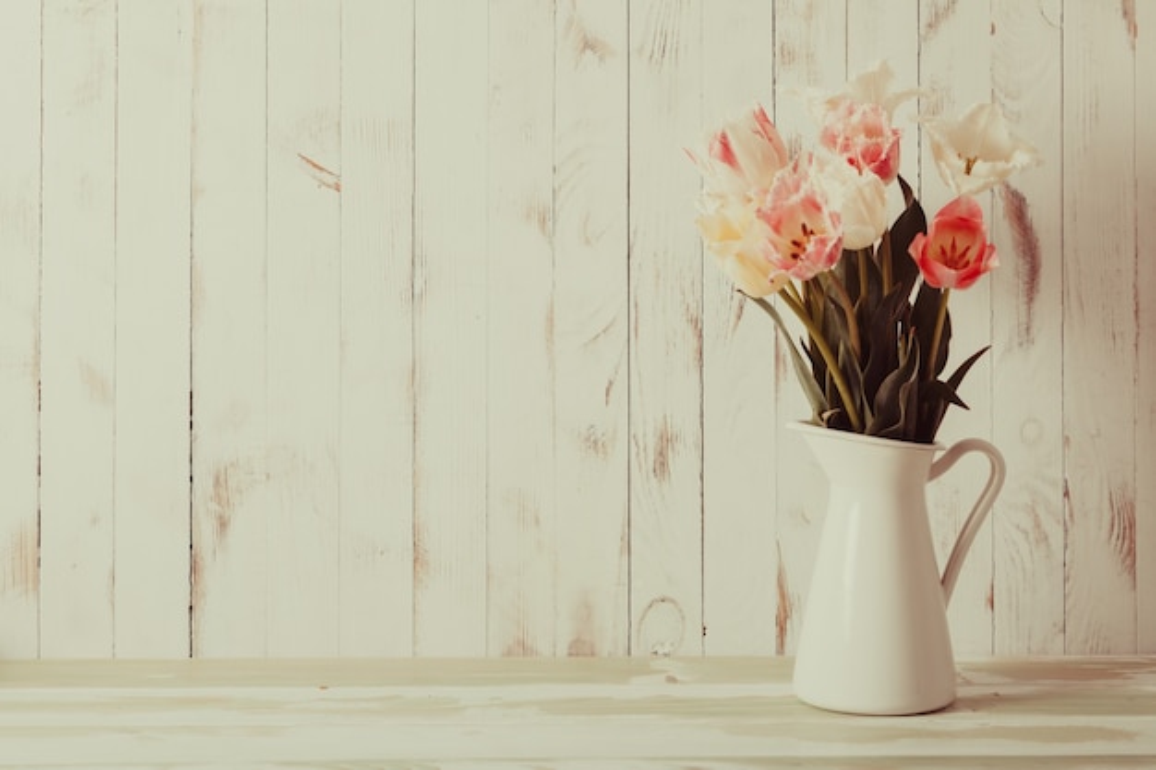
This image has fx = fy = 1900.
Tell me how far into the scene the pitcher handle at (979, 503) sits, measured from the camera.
1.89m
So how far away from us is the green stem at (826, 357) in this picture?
1.82m
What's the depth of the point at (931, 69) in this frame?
2.05m
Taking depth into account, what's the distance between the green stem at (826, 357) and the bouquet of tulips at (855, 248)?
0.11m
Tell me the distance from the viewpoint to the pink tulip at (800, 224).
1.75m
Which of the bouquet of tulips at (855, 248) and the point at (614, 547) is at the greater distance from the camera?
The point at (614, 547)
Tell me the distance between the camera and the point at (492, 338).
2.05m
